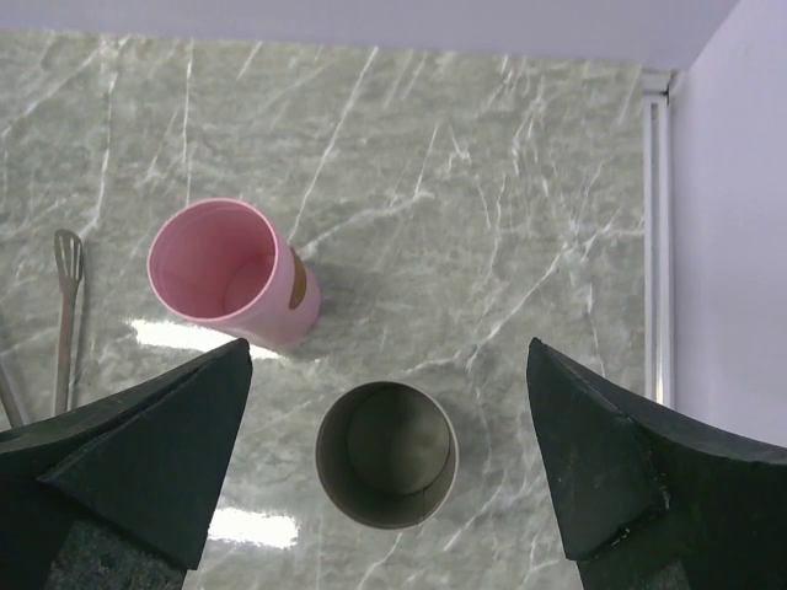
Seen from the wrist camera, the pink container at (228, 272) is offset from the fingertips by 0.181m to the left.
Looking down the gripper's axis, the fingertips are behind the pink container at (228, 272) by 0.261m.
The grey container at (387, 456) lies at roughly 0.474m from the camera.
